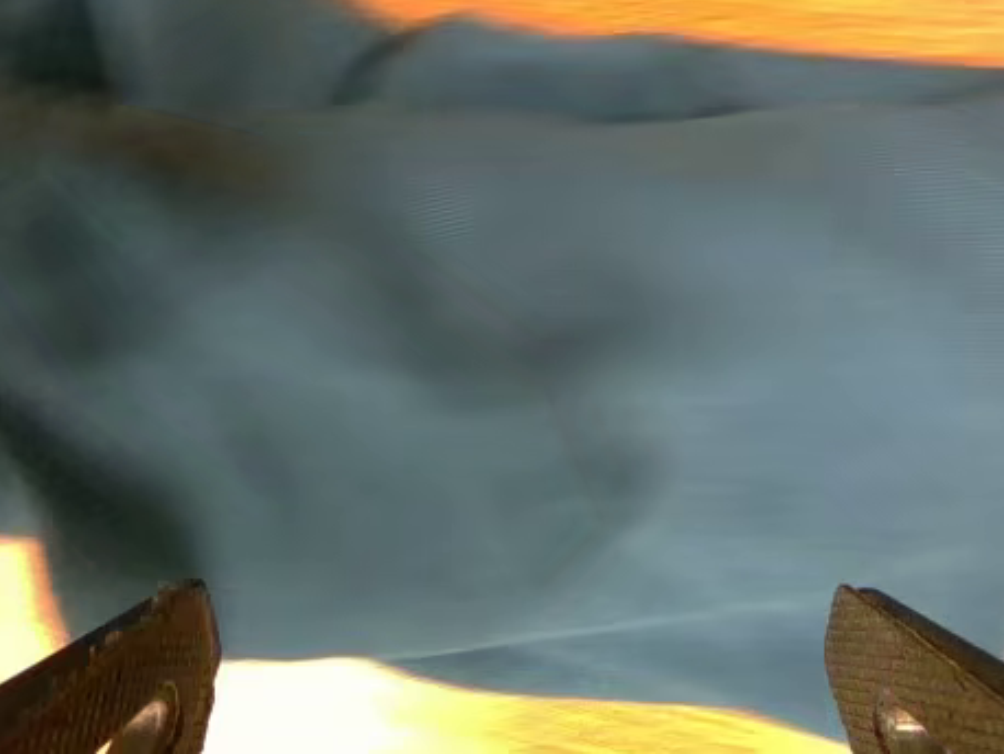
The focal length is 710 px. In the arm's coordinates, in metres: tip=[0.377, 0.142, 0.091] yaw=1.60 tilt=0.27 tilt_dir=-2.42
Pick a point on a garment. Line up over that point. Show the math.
Garment: at (619, 367)
Where the gripper would land: (605, 404)
Gap right in the picture ≈ 0.003 m
Gap up in the picture ≈ 0.011 m
Picture right, in the arm's axes = (cos(yaw), sin(yaw)) = (cos(1.60), sin(1.60)) = (-0.029, 1.000)
Picture up, in the arm's axes = (-sin(yaw), cos(yaw)) = (-1.000, -0.029)
Move = gap right × picture right + gap up × picture up = 0.003 × (-0.029, 1.000) + 0.011 × (-1.000, -0.029) = (-0.011, 0.003) m
Target = tip + move = (0.377, 0.142) + (-0.011, 0.003) = (0.366, 0.145) m
Distance to move = √((-0.011)² + 0.003²) = 0.011 m
Already lined up (within 0.02 m)? 0.011 < 0.02, so yes
